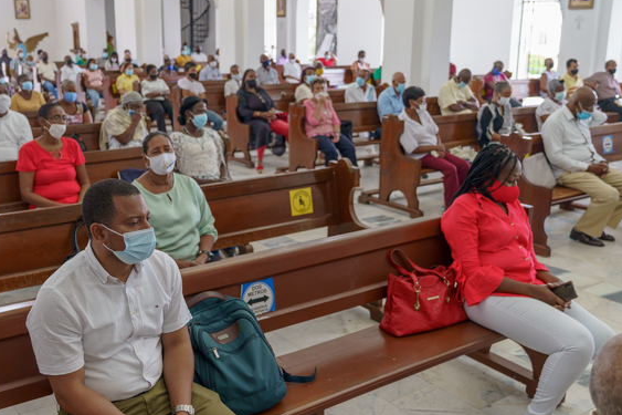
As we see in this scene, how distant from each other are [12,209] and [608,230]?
15.7 ft

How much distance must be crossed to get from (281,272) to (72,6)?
1836cm

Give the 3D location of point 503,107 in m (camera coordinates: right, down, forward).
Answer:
(1.99, -1.04, 7.04)

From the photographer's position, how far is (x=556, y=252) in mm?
5288

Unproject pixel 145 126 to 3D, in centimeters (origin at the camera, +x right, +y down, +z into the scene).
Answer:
(-147, -71, 569)

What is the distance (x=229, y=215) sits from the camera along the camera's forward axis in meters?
3.79

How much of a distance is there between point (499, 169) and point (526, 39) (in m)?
14.9

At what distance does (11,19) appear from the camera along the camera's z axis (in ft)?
62.9

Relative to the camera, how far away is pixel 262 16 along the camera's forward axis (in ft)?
37.5

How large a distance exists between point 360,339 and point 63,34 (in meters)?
19.4

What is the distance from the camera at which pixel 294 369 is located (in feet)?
8.15

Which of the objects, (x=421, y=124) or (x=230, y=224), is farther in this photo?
(x=421, y=124)

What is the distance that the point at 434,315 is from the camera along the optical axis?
2852 millimetres

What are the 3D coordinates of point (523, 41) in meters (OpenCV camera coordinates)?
(5.18, -4.08, 16.59)

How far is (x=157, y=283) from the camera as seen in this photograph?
6.53 ft

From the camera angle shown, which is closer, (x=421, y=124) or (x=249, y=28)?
(x=421, y=124)

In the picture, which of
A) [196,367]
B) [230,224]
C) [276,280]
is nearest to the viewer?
[196,367]

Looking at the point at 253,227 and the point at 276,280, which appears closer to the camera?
the point at 276,280

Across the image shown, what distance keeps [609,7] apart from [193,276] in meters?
12.3

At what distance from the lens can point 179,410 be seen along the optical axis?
1.91 metres

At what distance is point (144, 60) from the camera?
14.4 metres

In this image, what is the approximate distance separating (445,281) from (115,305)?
1.54 meters

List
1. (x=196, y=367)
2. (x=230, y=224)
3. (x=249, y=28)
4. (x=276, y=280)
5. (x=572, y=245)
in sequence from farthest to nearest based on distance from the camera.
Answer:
(x=249, y=28), (x=572, y=245), (x=230, y=224), (x=276, y=280), (x=196, y=367)
